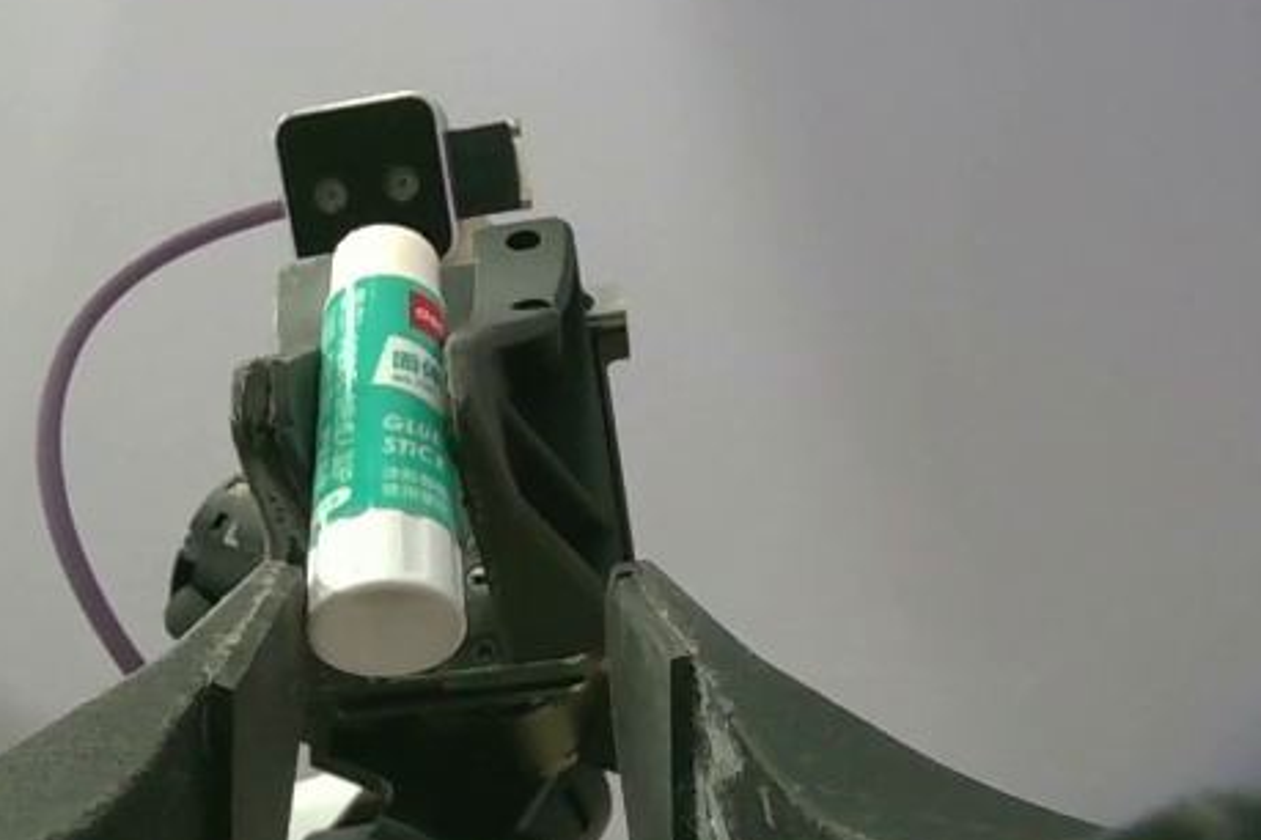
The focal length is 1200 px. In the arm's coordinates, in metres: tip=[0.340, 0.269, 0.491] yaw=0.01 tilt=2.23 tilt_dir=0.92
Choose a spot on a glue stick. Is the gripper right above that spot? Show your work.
Glue stick: pixel (385, 509)
Going straight down, the gripper lands at: (454, 669)
Offset right in the picture ≈ 0.006 m, after correcting for the viewing angle (in raw pixels, the point is left of the landing spot)
Offset up in the picture ≈ -0.002 m
Picture right, in the arm's axes = (cos(yaw), sin(yaw)) = (cos(0.01), sin(0.01)) = (1.000, 0.010)
Picture up, in the arm's axes = (-sin(yaw), cos(yaw)) = (-0.010, 1.000)
Move = offset right × picture right + offset up × picture up = 0.006 × (1.000, 0.010) + (-0.002) × (-0.010, 1.000) = (0.006, -0.002) m
Target = tip + move = (0.340, 0.269) + (0.006, -0.002) = (0.346, 0.267) m
Distance to move = √(0.006² + (-0.002)²) = 0.006 m
Lined up (within 0.02 m)? 0.006 < 0.02, so yes
